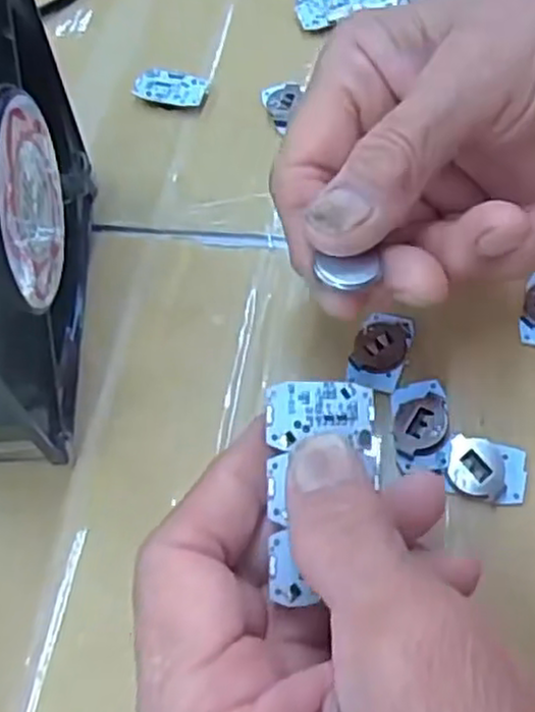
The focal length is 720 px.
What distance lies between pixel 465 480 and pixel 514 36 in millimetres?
129

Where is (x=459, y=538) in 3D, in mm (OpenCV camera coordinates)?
(58, 54, 217)

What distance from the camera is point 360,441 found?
19.3cm

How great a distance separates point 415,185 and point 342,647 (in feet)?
0.38

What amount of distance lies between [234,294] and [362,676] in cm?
15.5

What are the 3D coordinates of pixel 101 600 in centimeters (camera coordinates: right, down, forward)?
(-4.6, 6.9, 22.4)

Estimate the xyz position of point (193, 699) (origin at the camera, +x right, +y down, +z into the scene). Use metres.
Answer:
(-0.013, 0.062, 0.141)

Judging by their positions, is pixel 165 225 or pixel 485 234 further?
pixel 165 225

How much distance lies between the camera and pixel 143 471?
0.793 ft

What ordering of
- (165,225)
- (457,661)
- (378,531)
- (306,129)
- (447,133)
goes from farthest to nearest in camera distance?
(165,225) → (306,129) → (447,133) → (378,531) → (457,661)

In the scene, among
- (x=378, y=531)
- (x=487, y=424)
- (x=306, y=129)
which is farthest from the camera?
(x=487, y=424)

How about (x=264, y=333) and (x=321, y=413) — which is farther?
(x=264, y=333)

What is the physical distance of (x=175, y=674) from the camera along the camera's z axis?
0.14 m

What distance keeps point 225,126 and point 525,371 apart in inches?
6.23

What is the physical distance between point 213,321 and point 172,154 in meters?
0.08

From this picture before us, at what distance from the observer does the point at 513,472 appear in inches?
8.64

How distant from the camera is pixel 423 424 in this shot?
0.22 meters

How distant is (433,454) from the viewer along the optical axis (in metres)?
0.22

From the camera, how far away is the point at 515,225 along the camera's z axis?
18.4cm

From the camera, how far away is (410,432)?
225 mm

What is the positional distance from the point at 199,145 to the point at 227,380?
10.7cm

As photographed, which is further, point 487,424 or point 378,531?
point 487,424

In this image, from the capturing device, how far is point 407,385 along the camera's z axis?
0.774 feet
